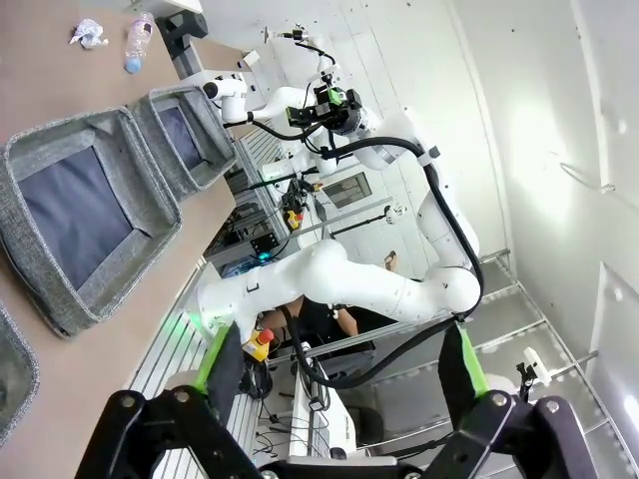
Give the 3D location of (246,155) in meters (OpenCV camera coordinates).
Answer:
(-0.417, -0.470, 1.848)

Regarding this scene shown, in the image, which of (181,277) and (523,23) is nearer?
(181,277)

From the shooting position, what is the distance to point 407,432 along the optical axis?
2747 mm

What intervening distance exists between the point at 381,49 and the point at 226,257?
2408mm

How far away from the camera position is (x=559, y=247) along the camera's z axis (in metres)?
2.609

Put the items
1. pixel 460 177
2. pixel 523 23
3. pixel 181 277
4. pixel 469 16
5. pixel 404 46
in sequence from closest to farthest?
pixel 181 277, pixel 523 23, pixel 469 16, pixel 404 46, pixel 460 177

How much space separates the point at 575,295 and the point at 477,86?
2143mm

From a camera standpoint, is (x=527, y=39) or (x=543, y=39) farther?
(x=527, y=39)

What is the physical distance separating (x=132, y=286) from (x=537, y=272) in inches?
142.43

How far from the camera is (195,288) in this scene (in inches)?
35.07

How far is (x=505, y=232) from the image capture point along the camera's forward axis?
3703 millimetres

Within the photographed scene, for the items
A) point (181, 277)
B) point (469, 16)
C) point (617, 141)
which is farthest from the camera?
point (469, 16)

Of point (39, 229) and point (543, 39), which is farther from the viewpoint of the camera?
point (543, 39)

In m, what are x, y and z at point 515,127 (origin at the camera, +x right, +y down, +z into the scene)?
(1.656, -1.015, 2.740)

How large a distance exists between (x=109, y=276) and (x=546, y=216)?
3.168 metres

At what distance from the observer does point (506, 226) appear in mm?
3623

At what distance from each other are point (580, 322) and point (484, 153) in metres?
1.900

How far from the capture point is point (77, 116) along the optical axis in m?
0.352

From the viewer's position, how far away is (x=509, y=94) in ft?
8.543

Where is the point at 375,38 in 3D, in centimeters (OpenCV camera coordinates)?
(47.7, -192.8, 300.4)

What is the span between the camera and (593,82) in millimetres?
1534

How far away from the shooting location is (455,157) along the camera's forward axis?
11.218ft

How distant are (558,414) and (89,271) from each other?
0.501 metres
